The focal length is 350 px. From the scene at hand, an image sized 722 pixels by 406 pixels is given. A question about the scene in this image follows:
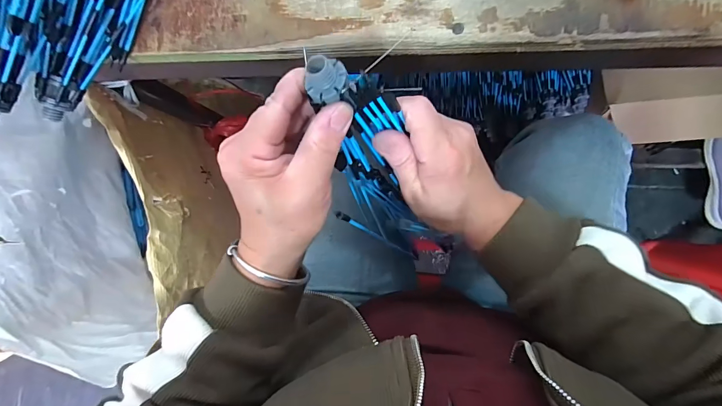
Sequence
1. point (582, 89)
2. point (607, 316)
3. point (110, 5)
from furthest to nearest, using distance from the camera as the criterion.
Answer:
point (582, 89), point (110, 5), point (607, 316)

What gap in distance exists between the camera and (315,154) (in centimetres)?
19.7

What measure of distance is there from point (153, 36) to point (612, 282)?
385 millimetres

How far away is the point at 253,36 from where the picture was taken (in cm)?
27.7

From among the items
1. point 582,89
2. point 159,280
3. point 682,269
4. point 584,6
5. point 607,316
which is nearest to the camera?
point 607,316

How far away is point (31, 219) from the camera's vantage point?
1.732ft

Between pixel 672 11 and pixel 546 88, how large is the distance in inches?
19.59

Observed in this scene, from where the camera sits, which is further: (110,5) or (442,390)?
(110,5)

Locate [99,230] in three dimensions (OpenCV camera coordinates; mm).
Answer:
(-480, 50, 647)

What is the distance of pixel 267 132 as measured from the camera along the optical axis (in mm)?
194

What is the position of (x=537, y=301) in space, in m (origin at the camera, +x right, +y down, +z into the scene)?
(0.116, 0.065, 0.231)

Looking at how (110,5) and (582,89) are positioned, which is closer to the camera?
(110,5)

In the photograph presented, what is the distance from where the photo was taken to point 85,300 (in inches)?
21.11

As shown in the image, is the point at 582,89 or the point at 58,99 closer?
the point at 58,99

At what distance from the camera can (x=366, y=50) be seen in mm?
271

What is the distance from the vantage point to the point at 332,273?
39.3 centimetres

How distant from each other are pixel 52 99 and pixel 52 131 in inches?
18.02

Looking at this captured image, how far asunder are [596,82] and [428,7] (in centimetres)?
61.9

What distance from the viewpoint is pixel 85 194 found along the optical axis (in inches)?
25.57

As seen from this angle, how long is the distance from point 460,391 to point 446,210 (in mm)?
103

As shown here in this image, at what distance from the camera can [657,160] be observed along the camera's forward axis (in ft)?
2.57

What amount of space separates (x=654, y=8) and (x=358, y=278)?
1.102 ft

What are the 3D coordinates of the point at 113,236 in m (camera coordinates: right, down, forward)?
(-0.471, 0.063, 0.669)
